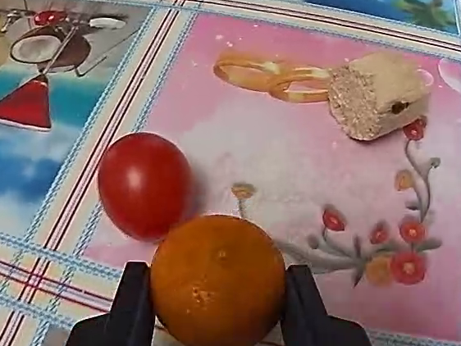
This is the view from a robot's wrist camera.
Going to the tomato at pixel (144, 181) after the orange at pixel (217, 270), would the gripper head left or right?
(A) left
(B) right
A
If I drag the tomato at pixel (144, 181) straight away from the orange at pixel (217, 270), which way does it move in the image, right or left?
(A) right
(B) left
B
